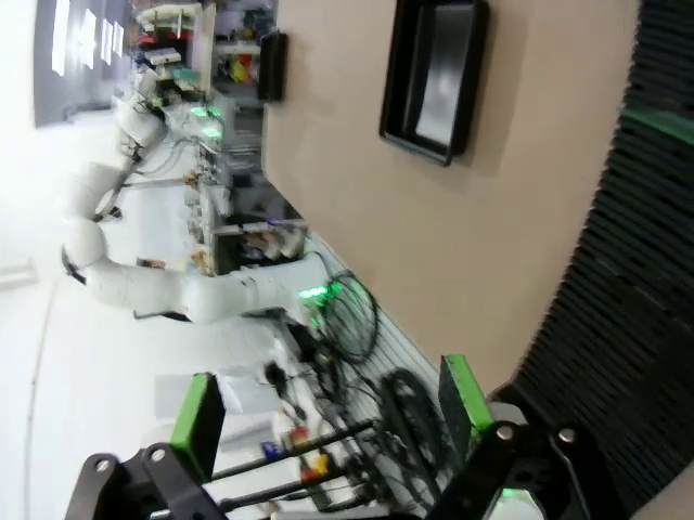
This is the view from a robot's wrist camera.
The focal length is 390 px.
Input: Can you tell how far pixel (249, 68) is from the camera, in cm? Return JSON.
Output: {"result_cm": 369.0}
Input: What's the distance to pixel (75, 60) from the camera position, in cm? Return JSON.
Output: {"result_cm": 370.9}
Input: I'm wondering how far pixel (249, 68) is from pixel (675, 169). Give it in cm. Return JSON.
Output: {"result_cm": 424.1}
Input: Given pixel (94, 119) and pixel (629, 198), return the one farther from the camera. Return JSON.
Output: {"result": "pixel (94, 119)"}
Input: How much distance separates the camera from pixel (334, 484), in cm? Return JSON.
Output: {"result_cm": 100.6}
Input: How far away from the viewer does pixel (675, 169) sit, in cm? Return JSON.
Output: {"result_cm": 18.6}
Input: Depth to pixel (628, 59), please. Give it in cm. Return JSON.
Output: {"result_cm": 20.9}
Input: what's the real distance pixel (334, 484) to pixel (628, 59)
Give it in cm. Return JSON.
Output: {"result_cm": 113.8}
